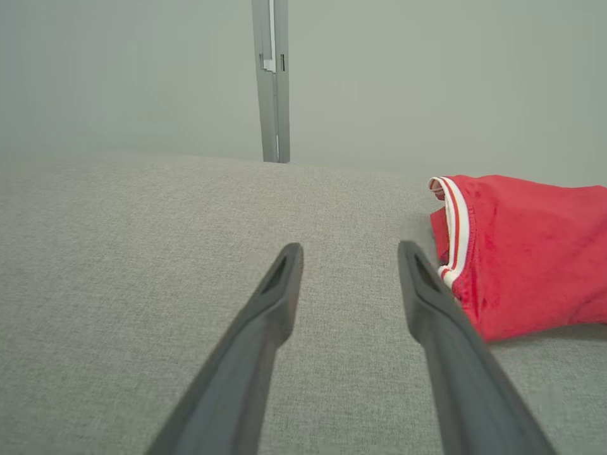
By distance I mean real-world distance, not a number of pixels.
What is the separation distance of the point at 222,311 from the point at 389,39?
686 millimetres

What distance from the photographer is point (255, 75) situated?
2.467 feet

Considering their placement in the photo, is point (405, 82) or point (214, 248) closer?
point (214, 248)

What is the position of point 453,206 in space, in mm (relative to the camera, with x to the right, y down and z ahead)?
(143, -20, 284)

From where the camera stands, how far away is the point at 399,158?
31.99 inches

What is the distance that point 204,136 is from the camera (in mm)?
857

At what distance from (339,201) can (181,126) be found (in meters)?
0.63

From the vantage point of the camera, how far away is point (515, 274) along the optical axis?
9.25 inches

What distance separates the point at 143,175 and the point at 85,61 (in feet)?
1.88

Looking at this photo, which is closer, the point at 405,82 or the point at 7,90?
the point at 405,82

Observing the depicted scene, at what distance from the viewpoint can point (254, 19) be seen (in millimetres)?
685

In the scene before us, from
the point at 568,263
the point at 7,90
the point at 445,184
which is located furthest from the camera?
the point at 7,90

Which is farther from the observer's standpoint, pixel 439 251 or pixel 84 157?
pixel 84 157

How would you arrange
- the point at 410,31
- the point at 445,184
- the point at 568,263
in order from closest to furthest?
the point at 568,263
the point at 445,184
the point at 410,31

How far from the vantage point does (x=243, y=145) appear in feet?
2.81

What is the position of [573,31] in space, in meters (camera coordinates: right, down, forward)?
(0.581, -0.427, 0.589)

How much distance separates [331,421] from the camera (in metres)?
0.19

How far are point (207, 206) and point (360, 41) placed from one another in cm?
55.2

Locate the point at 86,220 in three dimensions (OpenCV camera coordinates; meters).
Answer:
(-0.226, -0.008, 0.349)

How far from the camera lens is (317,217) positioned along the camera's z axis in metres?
0.36

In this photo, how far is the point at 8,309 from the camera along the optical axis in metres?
0.26

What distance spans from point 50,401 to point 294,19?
750 mm

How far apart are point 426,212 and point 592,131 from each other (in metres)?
0.69
